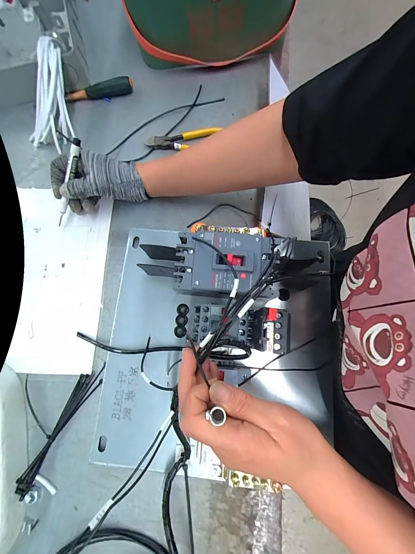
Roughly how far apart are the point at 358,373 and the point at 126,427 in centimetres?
28.5

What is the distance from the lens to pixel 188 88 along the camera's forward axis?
1.437 feet

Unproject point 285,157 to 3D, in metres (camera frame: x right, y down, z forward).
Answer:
(0.092, -0.142, 0.275)

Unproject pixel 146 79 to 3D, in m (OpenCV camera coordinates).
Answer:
(-0.118, -0.381, 0.448)

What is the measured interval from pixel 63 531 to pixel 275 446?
0.318 meters

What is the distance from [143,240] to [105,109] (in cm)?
27.4

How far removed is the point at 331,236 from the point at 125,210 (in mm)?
905

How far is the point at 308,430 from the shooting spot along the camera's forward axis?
18.8 cm

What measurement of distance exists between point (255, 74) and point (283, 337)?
495 millimetres

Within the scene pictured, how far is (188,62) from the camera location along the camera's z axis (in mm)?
429

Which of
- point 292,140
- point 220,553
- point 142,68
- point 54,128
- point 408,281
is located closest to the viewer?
point 408,281

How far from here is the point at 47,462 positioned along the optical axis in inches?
12.11

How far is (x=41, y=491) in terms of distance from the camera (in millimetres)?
302

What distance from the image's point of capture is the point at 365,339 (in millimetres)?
186

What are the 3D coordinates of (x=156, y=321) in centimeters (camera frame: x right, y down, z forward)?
(-7.4, 6.4, 33.7)

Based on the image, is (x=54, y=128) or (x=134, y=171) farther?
(x=54, y=128)

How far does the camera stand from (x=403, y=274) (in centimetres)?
16.5

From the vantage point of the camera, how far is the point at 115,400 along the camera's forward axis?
0.313m

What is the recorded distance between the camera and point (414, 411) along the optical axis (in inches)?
5.51

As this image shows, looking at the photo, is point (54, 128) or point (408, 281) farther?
point (54, 128)

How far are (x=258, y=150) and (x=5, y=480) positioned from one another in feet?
1.636

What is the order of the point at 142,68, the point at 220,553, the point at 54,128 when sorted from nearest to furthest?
1. the point at 220,553
2. the point at 54,128
3. the point at 142,68

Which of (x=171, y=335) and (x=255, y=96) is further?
(x=255, y=96)
